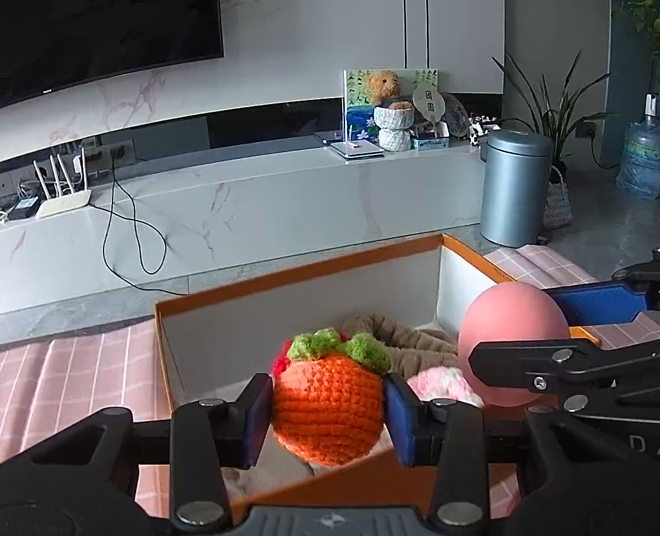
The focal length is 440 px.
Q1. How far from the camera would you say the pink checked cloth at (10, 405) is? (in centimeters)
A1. roughly 38.6 centimeters

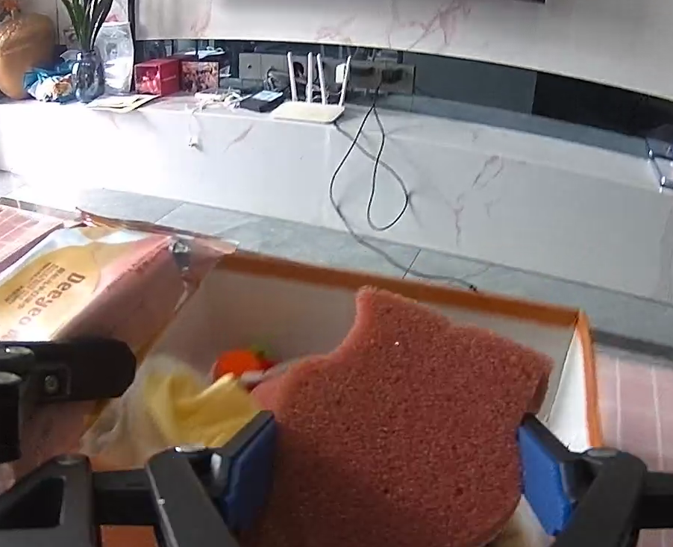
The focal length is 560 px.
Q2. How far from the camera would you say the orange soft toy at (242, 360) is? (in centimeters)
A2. roughly 43.9 centimeters

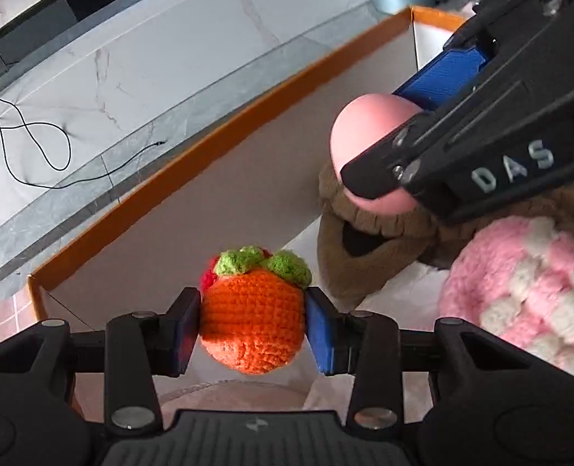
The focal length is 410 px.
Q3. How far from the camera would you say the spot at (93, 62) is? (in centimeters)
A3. roughly 101.4 centimeters

